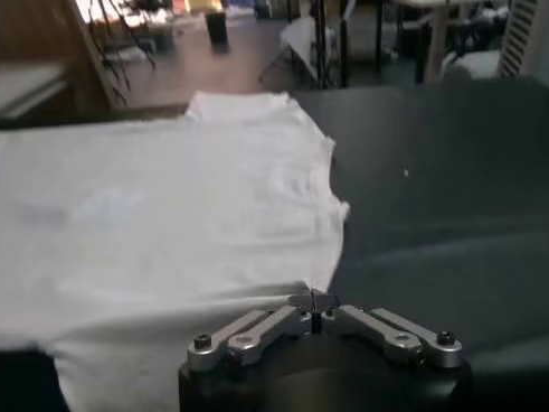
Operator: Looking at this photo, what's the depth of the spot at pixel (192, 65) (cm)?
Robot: Looks like 412.4 cm.
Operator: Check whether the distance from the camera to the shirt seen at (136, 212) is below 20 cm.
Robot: no
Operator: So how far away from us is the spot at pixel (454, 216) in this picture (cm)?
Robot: Roughly 37.5 cm.
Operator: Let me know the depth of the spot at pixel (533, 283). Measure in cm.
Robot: 29.5 cm, roughly.
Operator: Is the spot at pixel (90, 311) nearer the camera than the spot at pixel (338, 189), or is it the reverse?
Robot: Closer: the spot at pixel (90, 311)
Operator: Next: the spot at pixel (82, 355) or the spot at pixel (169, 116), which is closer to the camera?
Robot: It looks like the spot at pixel (82, 355) is nearer.
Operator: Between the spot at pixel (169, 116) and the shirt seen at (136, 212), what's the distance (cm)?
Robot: About 29.2 cm, straight-line.
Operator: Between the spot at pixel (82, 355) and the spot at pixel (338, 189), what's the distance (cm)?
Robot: Around 30.3 cm, point to point.
